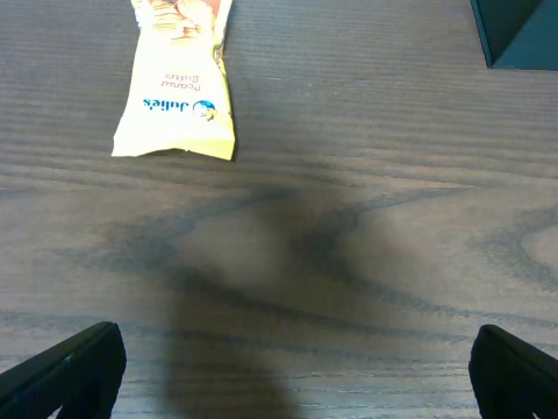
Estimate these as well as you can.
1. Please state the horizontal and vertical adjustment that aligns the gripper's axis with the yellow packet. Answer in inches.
Left 2.5 inches, up 1.1 inches
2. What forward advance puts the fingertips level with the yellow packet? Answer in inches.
About 5.4 inches
